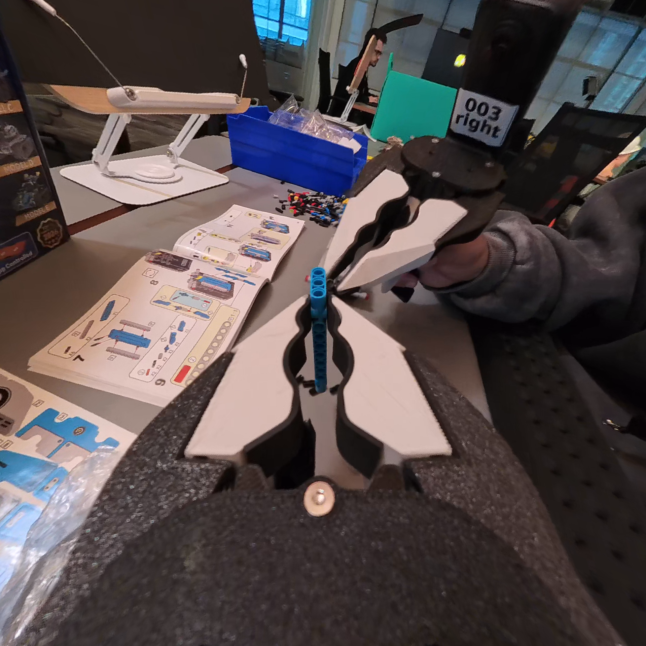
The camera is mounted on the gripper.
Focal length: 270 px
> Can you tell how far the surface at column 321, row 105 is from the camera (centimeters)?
292.7 cm
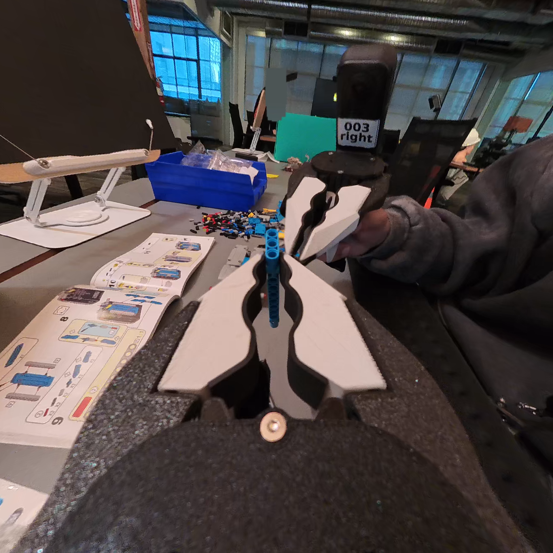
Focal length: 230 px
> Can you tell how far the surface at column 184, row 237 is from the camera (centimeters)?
46.8 cm
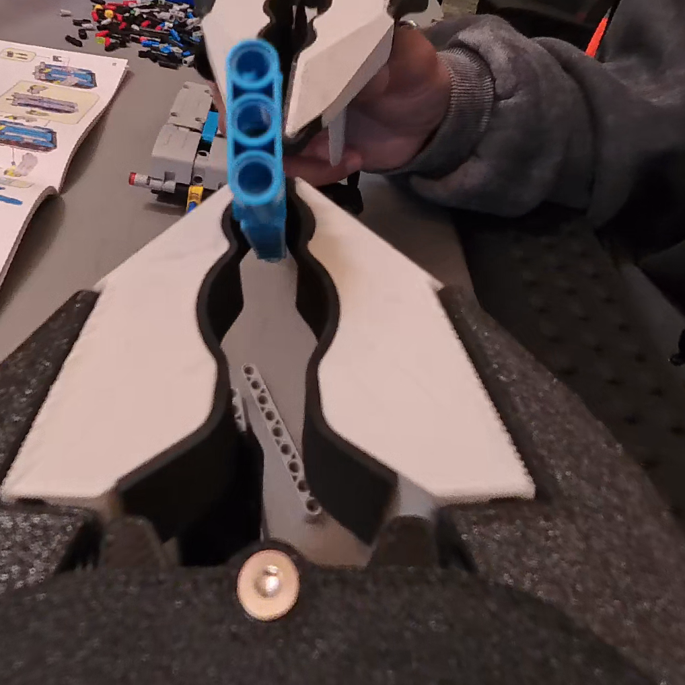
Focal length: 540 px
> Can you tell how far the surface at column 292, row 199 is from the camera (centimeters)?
11.7 cm
